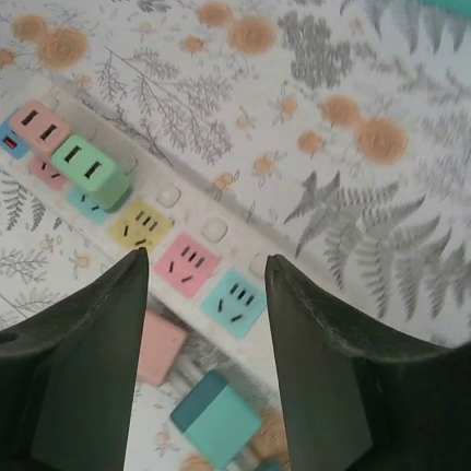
In the approach direction, what's the distance between the fingertips and the white power strip seen at 242,249? (Unit: centimeters) Format: JSON
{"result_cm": 8.6}
How much lateral travel brings the tool tip in line with the teal plug seen at 214,419? (Unit: centimeters) Format: JSON Count right as positive.
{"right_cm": 0.4}
From the wrist camera, does the white power strip seen at 242,249 show up left or right of the gripper? Format: JSON
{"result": "right"}
distance camera the teal plug seen at 214,419
(Unit: centimeters) Format: JSON
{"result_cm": 26.4}
